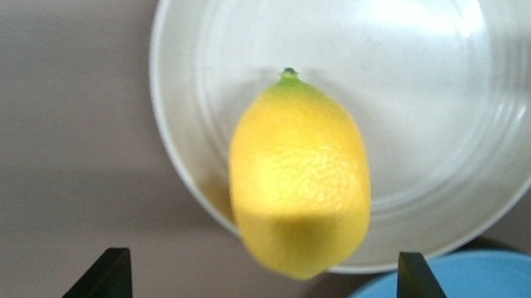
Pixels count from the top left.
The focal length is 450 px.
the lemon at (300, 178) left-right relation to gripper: Right.
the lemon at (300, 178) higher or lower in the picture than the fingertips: Higher.
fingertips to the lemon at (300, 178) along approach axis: 0.7 in.
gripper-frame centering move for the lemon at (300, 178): Right: 0.5 in; up: 1.2 in.
